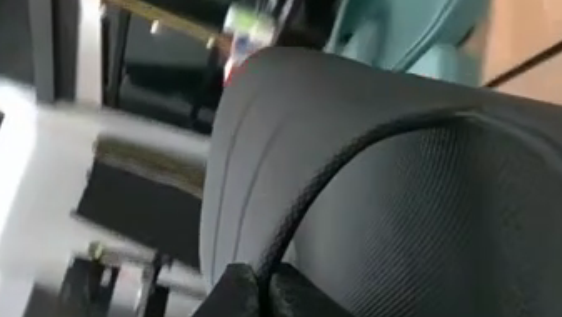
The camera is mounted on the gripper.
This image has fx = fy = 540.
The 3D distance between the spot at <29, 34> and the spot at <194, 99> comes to 1.54 m.
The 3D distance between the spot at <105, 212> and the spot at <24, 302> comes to 1.05 m.
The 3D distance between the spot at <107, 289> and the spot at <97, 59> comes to 2.08 m.
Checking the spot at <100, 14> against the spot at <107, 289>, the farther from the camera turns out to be the spot at <100, 14>.
